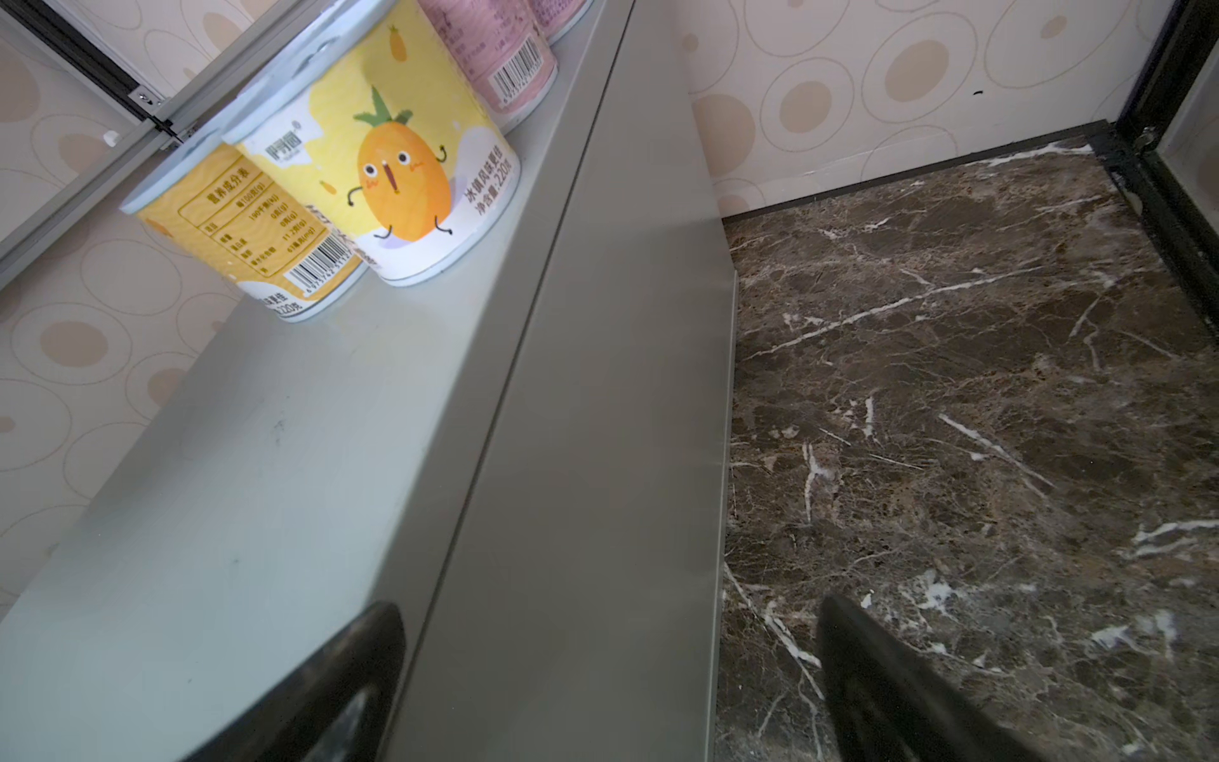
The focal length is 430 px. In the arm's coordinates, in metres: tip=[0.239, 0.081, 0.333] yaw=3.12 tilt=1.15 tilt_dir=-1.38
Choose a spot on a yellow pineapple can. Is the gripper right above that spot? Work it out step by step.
Yellow pineapple can: pixel (374, 136)
Spot straight below the gripper: (783, 685)
Offset right in the picture: about -0.042 m
Offset up in the picture: about 0.115 m
Picture right, in the arm's axes = (cos(yaw), sin(yaw)) = (cos(3.12), sin(3.12)) = (-1.000, 0.022)
Picture up, in the arm's axes = (-sin(yaw), cos(yaw)) = (-0.022, -1.000)
Move = offset right * picture right + offset up * picture up = -0.042 * (-1.000, 0.022) + 0.115 * (-0.022, -1.000) = (0.039, -0.116) m
Target = tip + move = (0.239, 0.081) + (0.039, -0.116) = (0.278, -0.035) m
Length of the move = sqrt(0.039^2 + (-0.116)^2) = 0.122 m
Lined up (within 0.02 m)? 0.122 >= 0.02, so no
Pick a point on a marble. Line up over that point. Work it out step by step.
Marble: pixel (975, 406)
Spot straight below the gripper: (783, 685)
Offset right in the picture: about 0.206 m
Offset up in the picture: about 0.183 m
Picture right, in the arm's axes = (cos(yaw), sin(yaw)) = (cos(3.12), sin(3.12)) = (-1.000, 0.022)
Picture up, in the arm's axes = (-sin(yaw), cos(yaw)) = (-0.022, -1.000)
Move = offset right * picture right + offset up * picture up = 0.206 * (-1.000, 0.022) + 0.183 * (-0.022, -1.000) = (-0.210, -0.178) m
Target = tip + move = (0.239, 0.081) + (-0.210, -0.178) = (0.029, -0.097) m
Length of the move = sqrt((-0.210)^2 + (-0.178)^2) = 0.275 m
Lined up to begin with (within 0.02 m)? 0.275 >= 0.02, so no
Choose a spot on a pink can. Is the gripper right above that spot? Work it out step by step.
Pink can: pixel (492, 35)
Spot straight below the gripper: (783, 685)
Offset right in the picture: about -0.023 m
Offset up in the picture: about 0.198 m
Picture right, in the arm's axes = (cos(yaw), sin(yaw)) = (cos(3.12), sin(3.12)) = (-1.000, 0.022)
Picture up, in the arm's axes = (-sin(yaw), cos(yaw)) = (-0.022, -1.000)
Move = offset right * picture right + offset up * picture up = -0.023 * (-1.000, 0.022) + 0.198 * (-0.022, -1.000) = (0.019, -0.199) m
Target = tip + move = (0.239, 0.081) + (0.019, -0.199) = (0.258, -0.118) m
Length of the move = sqrt(0.019^2 + (-0.199)^2) = 0.200 m
Lined up (within 0.02 m)? 0.200 >= 0.02, so no
